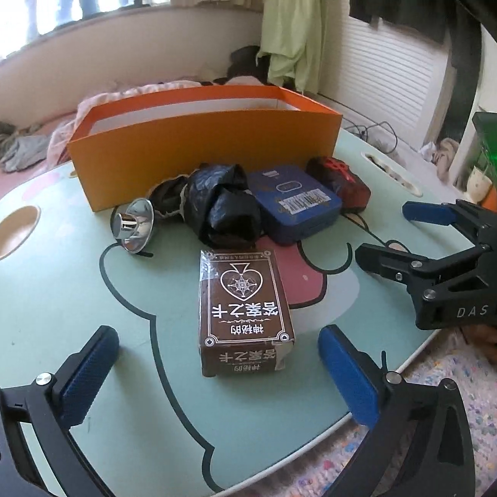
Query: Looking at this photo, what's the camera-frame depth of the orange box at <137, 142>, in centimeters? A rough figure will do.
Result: 15 cm
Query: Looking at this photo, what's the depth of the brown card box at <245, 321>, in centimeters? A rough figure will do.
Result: 9 cm
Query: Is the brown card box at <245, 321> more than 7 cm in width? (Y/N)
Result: N
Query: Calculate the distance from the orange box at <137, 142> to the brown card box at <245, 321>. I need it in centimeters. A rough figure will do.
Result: 14 cm
